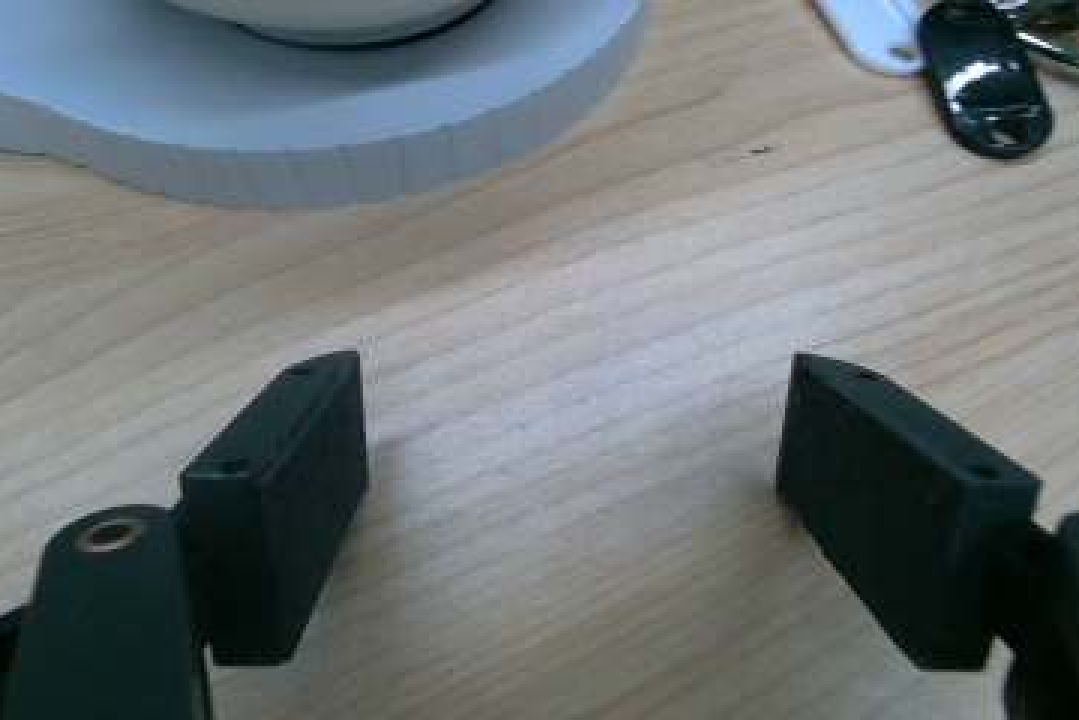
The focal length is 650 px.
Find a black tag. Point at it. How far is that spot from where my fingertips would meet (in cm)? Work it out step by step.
Where the fingertips would meet: at (568, 403), depth ~ 11.4 cm
Black tag: at (984, 94), depth ~ 14.8 cm
Forward = object depth - fingertip depth = 14.8 - 11.4 = 3.4 cm
Right of the fingertips ~ 9.9 cm
Down from the fingertips ~ -6.9 cm
Distance = sqrt(forward**2 + right**2 + down**2) = sqrt(3.4**2 + 9.9**2 + (-6.9)**2) = 12.5 cm
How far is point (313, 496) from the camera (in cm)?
7.4
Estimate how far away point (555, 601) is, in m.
0.097
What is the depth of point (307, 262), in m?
0.126
